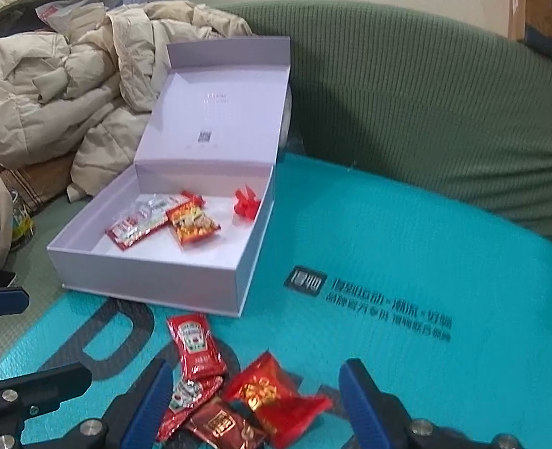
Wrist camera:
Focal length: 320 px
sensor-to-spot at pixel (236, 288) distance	27.5 centimeters
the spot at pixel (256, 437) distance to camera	18.7 centimeters
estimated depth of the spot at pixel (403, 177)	55.1 centimeters
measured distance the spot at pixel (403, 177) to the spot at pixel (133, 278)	47.8 centimeters
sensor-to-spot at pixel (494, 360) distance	24.8 centimeters
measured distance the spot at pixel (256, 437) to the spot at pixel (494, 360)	25.0 centimeters
